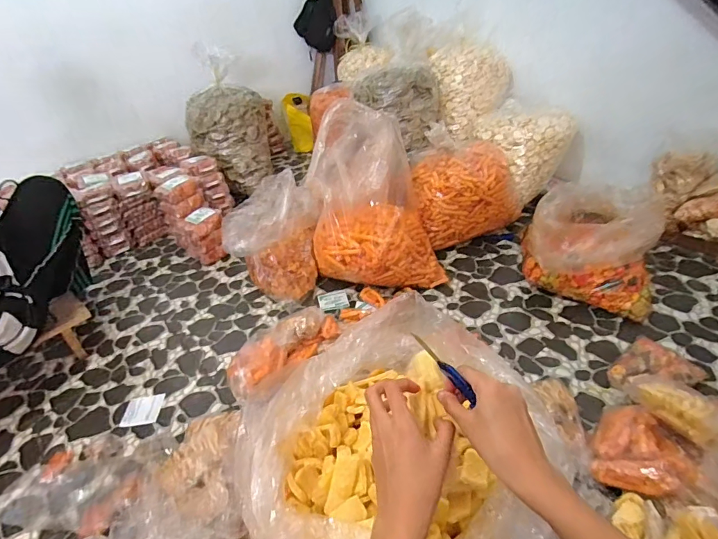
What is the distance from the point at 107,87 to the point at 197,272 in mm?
1025

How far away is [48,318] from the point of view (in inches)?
44.92

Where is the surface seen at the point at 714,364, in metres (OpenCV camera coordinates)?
(0.827, 0.221, 0.982)

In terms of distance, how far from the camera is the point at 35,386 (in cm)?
115.4

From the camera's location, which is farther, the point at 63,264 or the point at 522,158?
the point at 522,158

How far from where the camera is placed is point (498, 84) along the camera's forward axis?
5.314 ft

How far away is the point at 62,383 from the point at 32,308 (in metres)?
0.232

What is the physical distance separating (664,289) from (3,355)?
1.717 meters

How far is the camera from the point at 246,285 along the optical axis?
1451 mm

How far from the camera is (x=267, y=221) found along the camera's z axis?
4.141 ft

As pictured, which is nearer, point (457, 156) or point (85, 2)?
point (457, 156)

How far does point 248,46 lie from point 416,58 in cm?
101.5

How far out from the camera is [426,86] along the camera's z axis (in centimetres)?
151.3

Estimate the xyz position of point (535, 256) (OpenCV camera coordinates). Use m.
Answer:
(0.485, -0.035, 1.163)

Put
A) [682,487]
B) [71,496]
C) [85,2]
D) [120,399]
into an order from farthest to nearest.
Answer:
[85,2] → [120,399] → [71,496] → [682,487]

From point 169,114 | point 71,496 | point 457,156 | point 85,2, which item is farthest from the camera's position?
point 169,114

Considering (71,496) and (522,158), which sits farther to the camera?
(522,158)

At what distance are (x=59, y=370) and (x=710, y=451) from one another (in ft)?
4.983

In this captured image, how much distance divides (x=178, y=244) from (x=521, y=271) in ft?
4.235

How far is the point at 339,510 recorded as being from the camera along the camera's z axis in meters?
0.486

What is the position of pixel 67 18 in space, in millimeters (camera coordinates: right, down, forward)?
(-1182, -1019, 1712)

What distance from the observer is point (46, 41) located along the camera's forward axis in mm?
1700

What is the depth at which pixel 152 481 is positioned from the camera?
83.5 centimetres
